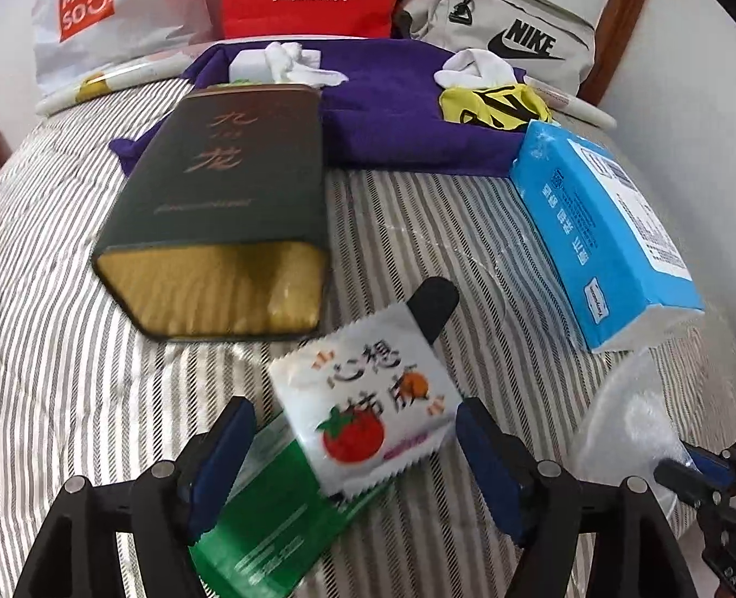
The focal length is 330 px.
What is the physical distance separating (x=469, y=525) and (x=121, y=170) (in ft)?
0.997

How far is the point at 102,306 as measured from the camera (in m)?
0.130

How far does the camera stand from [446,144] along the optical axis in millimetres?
203

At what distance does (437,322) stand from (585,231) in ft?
0.344

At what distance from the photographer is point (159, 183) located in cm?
9.3

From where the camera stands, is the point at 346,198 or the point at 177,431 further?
the point at 346,198

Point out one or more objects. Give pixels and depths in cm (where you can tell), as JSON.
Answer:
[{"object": "green packet", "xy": [274, 523], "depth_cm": 9.4}, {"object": "purple towel", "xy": [393, 118], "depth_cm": 18.8}, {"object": "dark green box", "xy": [220, 192], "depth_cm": 9.3}, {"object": "grey Nike bag", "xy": [518, 30]}, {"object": "yellow cloth", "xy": [494, 106], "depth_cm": 25.1}, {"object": "blue pack", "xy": [605, 231], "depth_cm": 14.3}]

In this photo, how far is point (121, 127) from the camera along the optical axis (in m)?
0.217

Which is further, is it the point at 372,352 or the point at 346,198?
the point at 346,198

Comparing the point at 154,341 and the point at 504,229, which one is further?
the point at 504,229

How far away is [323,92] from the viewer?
0.264m

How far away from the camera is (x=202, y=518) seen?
0.197 ft

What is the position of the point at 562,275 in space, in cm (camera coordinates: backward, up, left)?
(-18.6, 1.6, -12.3)

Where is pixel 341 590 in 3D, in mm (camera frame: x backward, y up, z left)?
(-88, -107, 9)

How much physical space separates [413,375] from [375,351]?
0.018 m

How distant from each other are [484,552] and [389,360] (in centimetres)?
9.4

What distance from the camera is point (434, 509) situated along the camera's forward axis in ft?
0.364

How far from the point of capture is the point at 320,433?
112 millimetres
